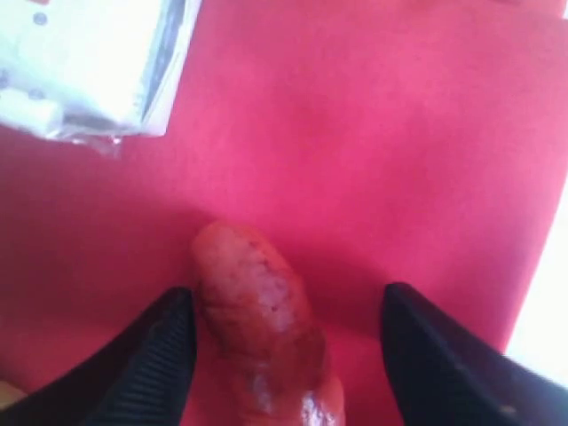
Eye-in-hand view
Viewed through the wrist-mounted camera, the small carton at (89, 61) is displaced vertically from the gripper's boresight by 0.068 m up.
Viewed through the wrist-mounted camera, the sausage at (257, 311) is displaced vertically from the gripper's boresight by 0.010 m up.
I need to move sideways to line up with the sausage at (257, 311), and the move is 0.008 m left.
The distance between the lens and the small carton at (89, 61) is 0.078 m.
